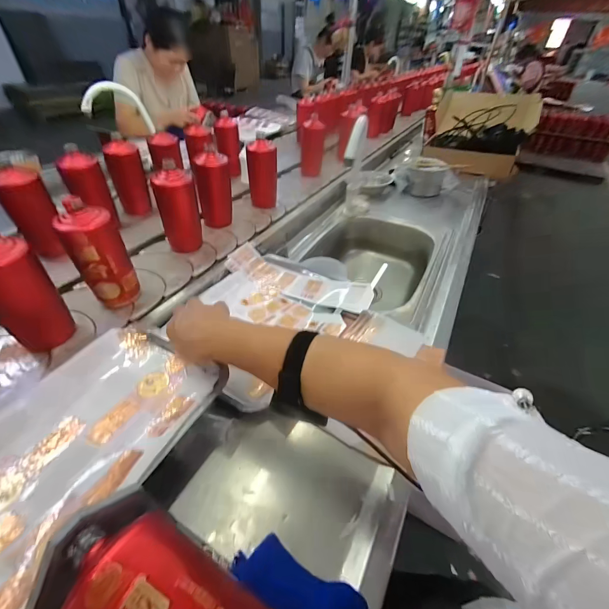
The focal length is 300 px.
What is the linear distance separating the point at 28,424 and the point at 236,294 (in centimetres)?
35.7

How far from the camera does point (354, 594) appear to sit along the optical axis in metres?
0.274

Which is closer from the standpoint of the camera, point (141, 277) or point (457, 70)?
point (141, 277)

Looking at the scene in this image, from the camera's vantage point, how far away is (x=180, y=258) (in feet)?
2.271

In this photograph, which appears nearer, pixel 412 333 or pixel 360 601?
pixel 360 601

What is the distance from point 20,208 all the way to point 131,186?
26.7 cm

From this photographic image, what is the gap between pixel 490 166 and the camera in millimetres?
1161

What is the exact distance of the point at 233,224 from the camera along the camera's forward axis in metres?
0.815

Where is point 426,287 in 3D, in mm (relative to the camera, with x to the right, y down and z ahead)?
(269, -37, 662)

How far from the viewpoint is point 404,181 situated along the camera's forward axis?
40.94 inches

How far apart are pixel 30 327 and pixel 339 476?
1.661ft

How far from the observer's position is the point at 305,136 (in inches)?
40.85

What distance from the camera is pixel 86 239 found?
469mm

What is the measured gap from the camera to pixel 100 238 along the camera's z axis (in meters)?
0.489

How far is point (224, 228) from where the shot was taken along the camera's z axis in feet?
2.644

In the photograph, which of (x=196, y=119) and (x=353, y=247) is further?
(x=196, y=119)

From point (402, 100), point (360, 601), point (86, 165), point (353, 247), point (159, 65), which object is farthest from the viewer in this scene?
point (402, 100)

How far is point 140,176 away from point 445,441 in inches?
36.72

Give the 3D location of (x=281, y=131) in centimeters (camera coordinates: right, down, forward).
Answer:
(-11.8, -90.4, 156.3)

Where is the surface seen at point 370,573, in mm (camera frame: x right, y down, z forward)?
(68, 272, 308)

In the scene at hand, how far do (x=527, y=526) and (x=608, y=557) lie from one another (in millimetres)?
30

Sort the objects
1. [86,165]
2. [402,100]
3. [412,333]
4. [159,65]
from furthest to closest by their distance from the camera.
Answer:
[402,100]
[159,65]
[86,165]
[412,333]

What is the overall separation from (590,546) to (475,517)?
5.3 centimetres
